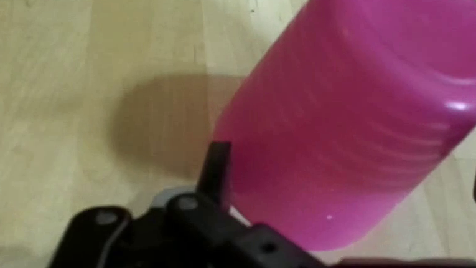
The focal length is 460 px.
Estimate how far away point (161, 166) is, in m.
0.165
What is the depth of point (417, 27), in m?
0.121
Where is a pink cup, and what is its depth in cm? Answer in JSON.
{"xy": [377, 80], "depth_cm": 11.3}
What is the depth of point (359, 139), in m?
0.124
